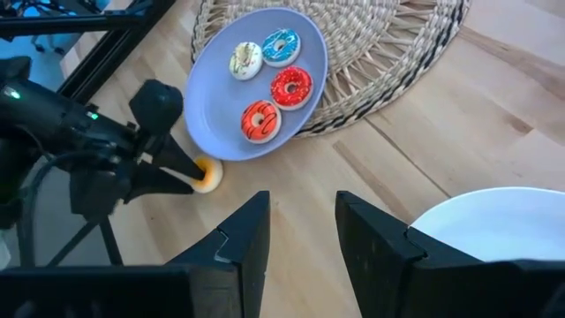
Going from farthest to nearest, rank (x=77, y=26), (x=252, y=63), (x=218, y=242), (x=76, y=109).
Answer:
(x=77, y=26)
(x=252, y=63)
(x=76, y=109)
(x=218, y=242)

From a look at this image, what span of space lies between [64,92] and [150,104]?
0.422m

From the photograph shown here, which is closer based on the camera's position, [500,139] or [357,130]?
[500,139]

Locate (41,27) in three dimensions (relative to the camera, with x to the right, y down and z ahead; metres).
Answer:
(-0.363, -0.196, 0.429)

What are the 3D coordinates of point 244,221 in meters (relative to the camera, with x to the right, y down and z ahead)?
(-0.010, 0.017, 0.078)

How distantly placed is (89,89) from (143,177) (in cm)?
33.5

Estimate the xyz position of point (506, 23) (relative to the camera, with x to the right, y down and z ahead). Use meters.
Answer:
(0.211, -0.126, 0.265)

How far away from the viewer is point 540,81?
0.243 metres

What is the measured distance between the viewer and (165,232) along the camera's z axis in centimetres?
37.8

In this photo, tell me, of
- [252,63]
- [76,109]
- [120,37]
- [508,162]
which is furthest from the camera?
[120,37]

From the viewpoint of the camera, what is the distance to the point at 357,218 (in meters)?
0.082

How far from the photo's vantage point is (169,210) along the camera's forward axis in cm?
38.4

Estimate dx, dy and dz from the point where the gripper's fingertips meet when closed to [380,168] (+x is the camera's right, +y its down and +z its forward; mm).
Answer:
(87, -8, 172)

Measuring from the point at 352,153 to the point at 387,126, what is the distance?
4.3cm

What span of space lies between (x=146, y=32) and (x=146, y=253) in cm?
38.9

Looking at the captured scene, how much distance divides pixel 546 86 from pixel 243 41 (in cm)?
32.4

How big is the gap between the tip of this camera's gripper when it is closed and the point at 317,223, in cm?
19.3

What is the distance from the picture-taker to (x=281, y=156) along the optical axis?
33.2 centimetres

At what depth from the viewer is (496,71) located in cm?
25.9

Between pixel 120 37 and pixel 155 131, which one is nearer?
pixel 155 131

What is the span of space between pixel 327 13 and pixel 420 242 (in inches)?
13.67

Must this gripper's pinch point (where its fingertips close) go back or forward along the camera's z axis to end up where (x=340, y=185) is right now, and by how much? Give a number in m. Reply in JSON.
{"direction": "forward", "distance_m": 0.185}

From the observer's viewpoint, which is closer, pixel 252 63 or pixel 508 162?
pixel 508 162

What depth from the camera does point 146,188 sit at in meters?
0.325

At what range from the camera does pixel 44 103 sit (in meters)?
0.261

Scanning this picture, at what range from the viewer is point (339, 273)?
273 mm

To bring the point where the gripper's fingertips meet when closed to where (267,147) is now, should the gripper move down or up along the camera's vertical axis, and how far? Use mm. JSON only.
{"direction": "up", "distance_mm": 29}
